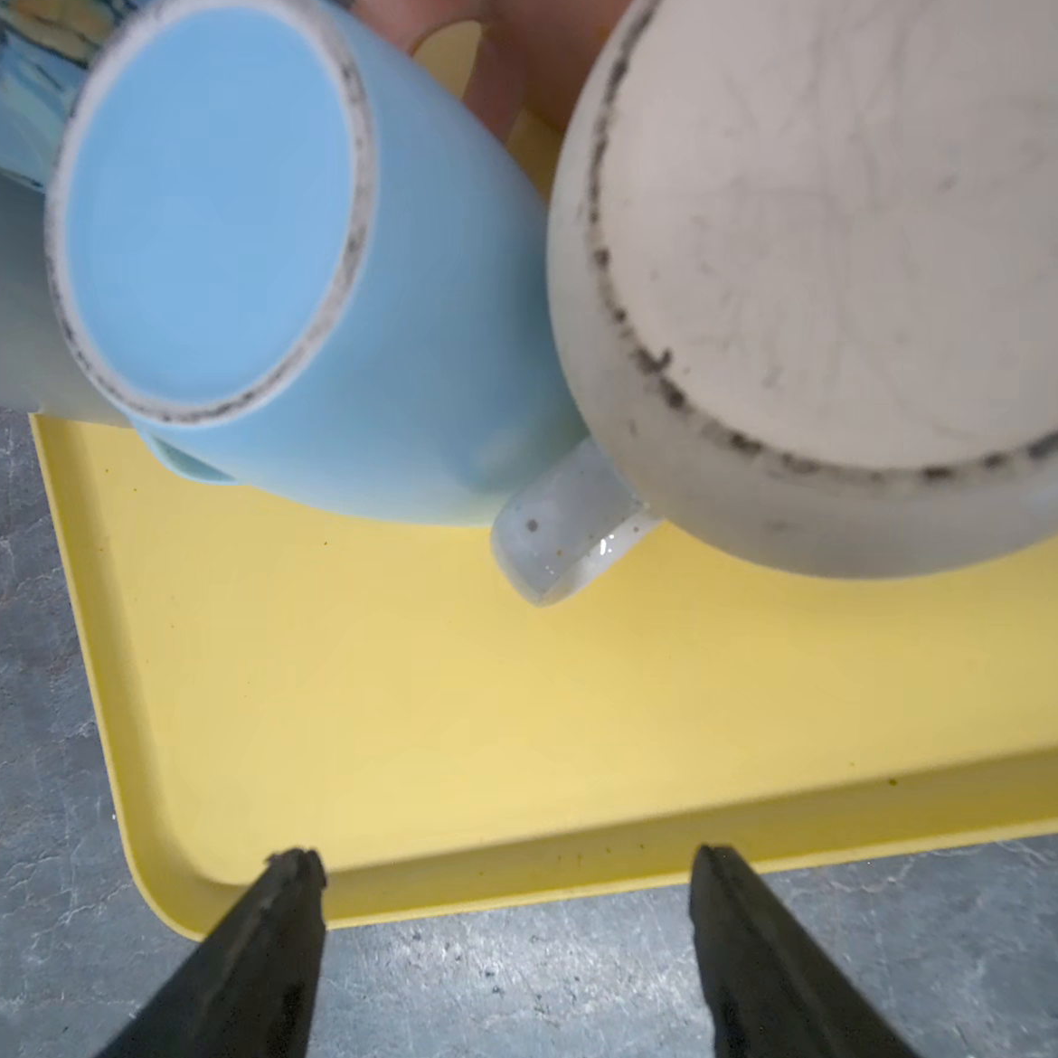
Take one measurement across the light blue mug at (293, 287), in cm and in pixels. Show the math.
Actual size ~ 6.5 cm
Edges: (140, 431), (473, 118)
Apparent size = sqrt((473 - 140)**2 + (431 - 118)**2) = 457 px
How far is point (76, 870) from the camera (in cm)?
24.2
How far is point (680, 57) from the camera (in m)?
0.070
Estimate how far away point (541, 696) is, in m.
0.174
